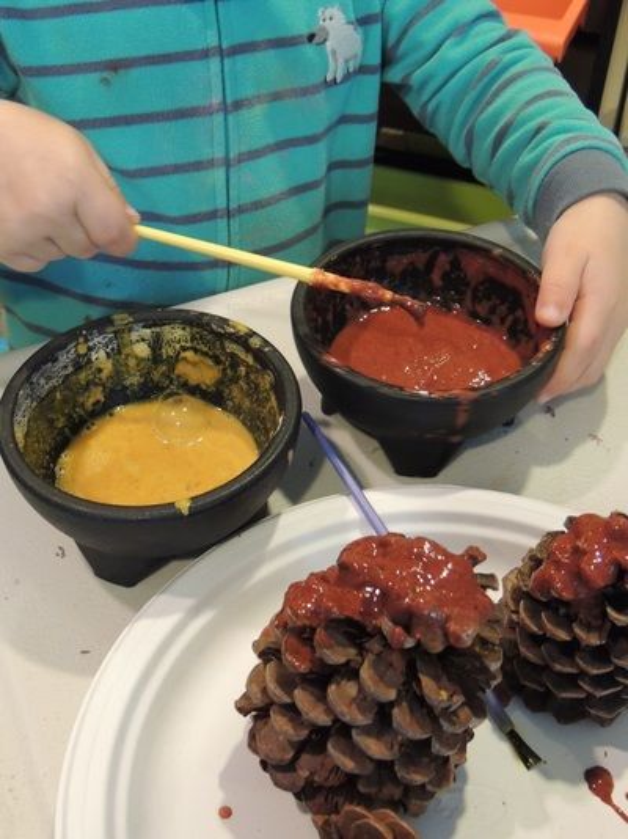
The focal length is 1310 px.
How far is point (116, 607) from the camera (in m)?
0.562
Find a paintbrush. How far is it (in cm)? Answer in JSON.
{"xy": [286, 269], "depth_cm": 58.8}
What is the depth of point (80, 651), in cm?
54.7
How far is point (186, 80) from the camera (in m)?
0.659
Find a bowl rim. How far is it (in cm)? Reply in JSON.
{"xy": [394, 388], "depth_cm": 55.3}
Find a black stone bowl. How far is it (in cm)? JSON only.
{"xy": [445, 286], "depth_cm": 63.7}
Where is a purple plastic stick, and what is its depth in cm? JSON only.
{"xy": [346, 476], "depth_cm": 58.4}
